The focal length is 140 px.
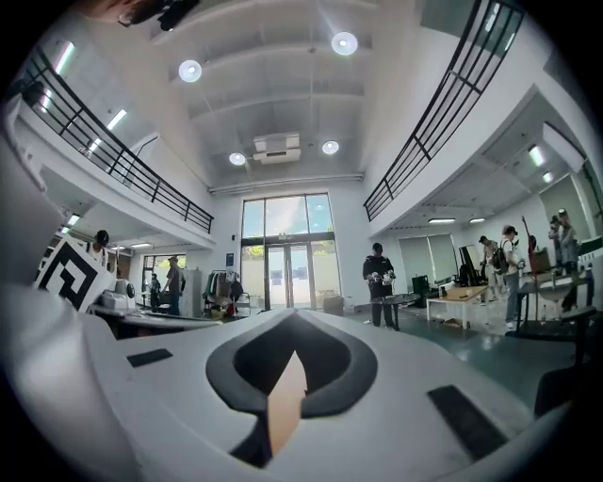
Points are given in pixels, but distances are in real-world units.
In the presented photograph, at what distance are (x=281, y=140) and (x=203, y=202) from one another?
352.0 cm

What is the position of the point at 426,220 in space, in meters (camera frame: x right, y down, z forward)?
(4.152, -0.571, 3.624)

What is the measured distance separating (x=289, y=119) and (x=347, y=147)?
242.4 centimetres

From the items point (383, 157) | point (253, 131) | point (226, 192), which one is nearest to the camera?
point (383, 157)

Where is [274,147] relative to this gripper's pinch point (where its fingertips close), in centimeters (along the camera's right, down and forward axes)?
(-65.7, -273.0, 361.3)

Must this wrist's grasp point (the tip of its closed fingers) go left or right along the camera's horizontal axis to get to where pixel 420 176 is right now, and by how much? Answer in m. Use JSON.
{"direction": "right", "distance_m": 2.293}

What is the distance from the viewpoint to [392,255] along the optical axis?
429.5cm

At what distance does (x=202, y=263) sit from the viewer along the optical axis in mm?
4645

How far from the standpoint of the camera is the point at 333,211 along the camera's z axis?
4898 millimetres

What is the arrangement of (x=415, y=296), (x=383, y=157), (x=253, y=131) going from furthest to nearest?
1. (x=253, y=131)
2. (x=383, y=157)
3. (x=415, y=296)

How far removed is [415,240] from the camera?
4374 mm

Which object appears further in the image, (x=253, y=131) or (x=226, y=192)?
(x=226, y=192)

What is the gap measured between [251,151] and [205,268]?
468.6cm

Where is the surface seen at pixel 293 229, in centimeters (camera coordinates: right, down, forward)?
(-13.9, -33.2, 506.6)

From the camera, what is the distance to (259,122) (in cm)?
374.1

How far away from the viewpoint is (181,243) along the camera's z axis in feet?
14.275

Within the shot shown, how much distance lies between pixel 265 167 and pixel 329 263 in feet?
14.575

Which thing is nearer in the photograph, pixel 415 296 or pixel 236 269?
pixel 415 296

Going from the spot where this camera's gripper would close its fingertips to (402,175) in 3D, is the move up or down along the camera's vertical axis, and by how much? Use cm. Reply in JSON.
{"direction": "up", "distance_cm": 152.6}

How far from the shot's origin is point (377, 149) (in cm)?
344.0

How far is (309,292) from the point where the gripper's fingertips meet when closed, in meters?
4.698

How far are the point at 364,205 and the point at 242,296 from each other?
5.124 meters

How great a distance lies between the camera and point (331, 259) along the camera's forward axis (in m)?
4.692

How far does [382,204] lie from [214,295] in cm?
575.9

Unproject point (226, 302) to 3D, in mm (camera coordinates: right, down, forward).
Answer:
(-2176, 1982, 3894)

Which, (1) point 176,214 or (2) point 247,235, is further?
(2) point 247,235

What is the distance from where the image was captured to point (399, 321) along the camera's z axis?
8.451ft
